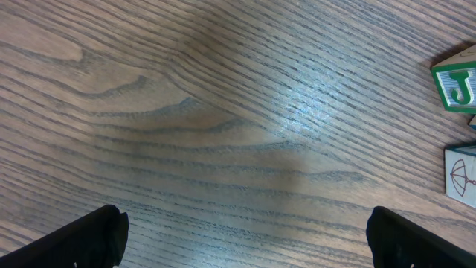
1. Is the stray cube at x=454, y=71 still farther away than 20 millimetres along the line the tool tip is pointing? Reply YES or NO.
YES
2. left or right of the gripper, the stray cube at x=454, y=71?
right
